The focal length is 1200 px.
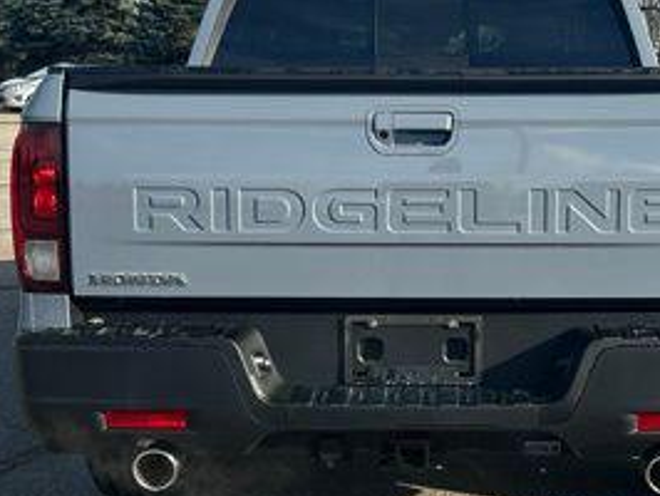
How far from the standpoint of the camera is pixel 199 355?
128 inches

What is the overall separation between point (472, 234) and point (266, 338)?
652 millimetres

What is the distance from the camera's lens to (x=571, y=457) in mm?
3424

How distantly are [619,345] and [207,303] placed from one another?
1.14 m

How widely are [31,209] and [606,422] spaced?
1.67 m

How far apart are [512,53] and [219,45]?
1.15m

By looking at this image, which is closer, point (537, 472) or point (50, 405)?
point (50, 405)

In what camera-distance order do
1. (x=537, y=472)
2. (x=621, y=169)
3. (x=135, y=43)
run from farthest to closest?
(x=135, y=43)
(x=537, y=472)
(x=621, y=169)

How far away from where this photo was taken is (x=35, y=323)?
3.41m

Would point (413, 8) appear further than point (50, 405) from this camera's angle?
Yes

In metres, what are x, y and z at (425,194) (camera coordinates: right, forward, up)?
(0.26, 3.23, 0.14)

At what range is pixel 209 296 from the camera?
11.0 feet

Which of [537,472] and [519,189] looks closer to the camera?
[519,189]

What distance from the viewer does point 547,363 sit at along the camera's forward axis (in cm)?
330

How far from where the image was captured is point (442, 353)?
10.9ft

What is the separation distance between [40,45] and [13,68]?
3501 millimetres

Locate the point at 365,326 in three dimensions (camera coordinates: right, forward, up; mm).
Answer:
(102, 3337, -218)

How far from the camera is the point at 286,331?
3.38 meters

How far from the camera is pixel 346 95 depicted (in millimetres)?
3239

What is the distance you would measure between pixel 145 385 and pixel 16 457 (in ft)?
6.41

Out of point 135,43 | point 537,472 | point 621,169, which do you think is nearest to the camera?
point 621,169

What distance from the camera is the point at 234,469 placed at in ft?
15.8

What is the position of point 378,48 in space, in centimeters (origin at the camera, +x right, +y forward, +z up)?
(19, 475, 79)
